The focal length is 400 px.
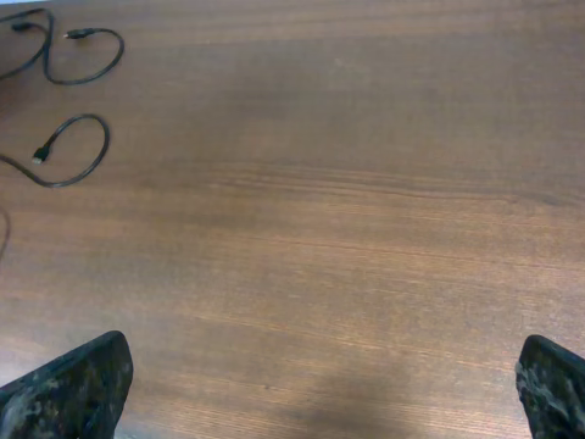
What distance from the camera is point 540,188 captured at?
0.427 meters

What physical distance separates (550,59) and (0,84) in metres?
0.926

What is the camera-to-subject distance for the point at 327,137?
0.533 metres

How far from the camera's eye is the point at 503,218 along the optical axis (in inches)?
16.72

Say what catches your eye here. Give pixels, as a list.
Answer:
- cables (106, 139)

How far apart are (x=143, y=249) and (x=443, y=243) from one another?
1.244 feet

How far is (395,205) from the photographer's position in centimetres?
46.6

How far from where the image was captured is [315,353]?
0.423m

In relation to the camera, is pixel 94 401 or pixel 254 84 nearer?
pixel 94 401

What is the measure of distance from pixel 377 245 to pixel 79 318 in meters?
0.383

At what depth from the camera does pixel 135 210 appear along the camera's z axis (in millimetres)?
567

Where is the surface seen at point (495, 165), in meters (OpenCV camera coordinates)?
(0.243, -0.065, 0.453)

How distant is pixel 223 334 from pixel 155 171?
26.6 centimetres

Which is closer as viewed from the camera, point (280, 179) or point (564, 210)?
point (564, 210)

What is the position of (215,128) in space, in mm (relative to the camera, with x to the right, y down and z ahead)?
(-112, -134, 591)

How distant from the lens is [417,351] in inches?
15.56

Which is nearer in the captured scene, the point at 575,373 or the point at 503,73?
the point at 575,373

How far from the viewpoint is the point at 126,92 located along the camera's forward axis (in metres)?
0.677
